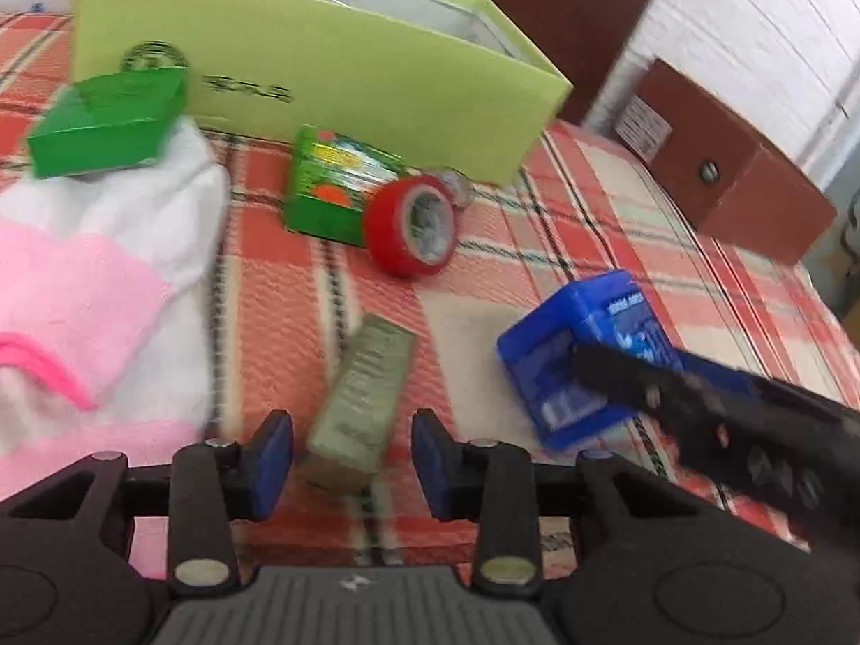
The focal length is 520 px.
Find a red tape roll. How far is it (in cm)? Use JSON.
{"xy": [410, 214], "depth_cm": 22.6}
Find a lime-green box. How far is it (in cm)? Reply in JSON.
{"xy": [290, 32], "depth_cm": 23.0}
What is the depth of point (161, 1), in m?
0.20
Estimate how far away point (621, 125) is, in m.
0.51
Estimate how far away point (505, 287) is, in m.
0.27
